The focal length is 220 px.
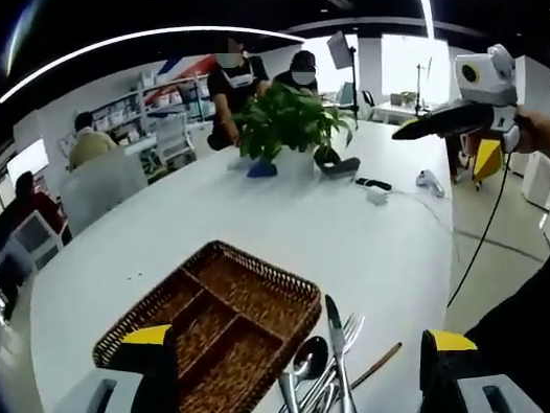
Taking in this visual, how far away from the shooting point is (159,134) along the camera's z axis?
90.63 inches

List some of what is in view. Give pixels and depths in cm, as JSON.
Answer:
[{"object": "spoon", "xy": [310, 356], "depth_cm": 24.0}, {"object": "knife", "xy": [337, 340], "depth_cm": 26.9}]

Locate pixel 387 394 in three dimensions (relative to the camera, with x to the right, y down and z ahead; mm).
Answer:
(138, 243, 179)

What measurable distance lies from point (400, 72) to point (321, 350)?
5.346 meters

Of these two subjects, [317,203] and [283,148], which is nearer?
[317,203]

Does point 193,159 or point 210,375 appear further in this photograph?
point 193,159

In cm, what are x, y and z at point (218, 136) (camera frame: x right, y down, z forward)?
(-43.2, -52.3, 155.7)

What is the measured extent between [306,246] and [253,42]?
6.590 metres

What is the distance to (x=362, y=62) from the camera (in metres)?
4.119

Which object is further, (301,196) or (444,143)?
(444,143)

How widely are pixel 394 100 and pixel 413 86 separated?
1.157 meters

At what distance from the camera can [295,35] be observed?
4396 millimetres

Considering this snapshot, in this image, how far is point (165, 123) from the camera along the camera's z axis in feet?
7.608

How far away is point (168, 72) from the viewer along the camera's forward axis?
435.1 cm

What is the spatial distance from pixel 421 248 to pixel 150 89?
5.652m

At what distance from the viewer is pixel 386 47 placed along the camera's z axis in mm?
3548

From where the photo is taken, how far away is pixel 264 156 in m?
0.706

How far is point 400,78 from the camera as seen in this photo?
369.7 cm
